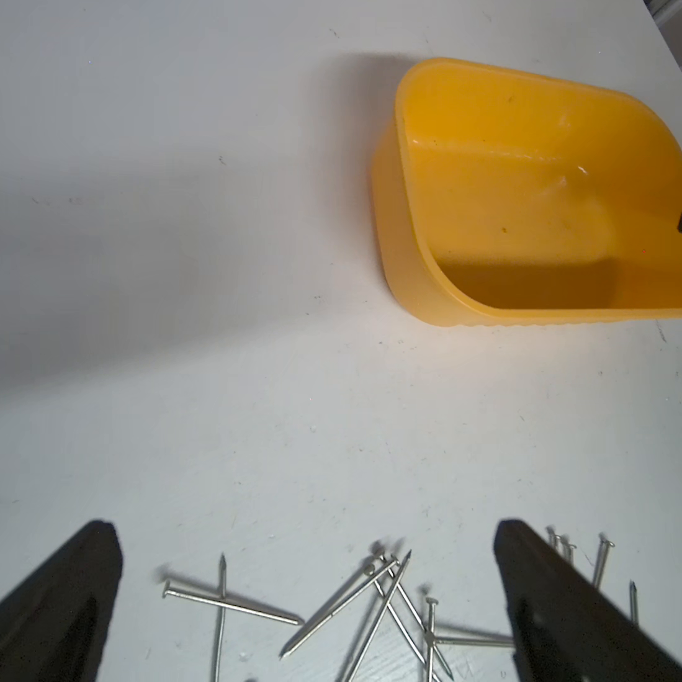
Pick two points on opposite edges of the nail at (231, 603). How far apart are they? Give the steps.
Physical size ≈ 7.1 cm
Endpoints: (164, 588), (299, 618)
Size in the image = √((299 - 164)² + (618 - 588)²) = 138 px
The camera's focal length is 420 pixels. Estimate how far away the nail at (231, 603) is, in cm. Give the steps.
Distance from the camera = focal length × physical size / size in the image = 420 × 7.1 / 138 = 21.6 cm
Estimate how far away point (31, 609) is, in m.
0.069
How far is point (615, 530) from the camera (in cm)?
28.6
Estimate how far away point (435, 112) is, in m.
0.307
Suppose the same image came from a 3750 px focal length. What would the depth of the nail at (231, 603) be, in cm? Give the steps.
Distance from the camera = focal length × physical size / size in the image = 3750 × 7.1 / 138 = 192.9 cm
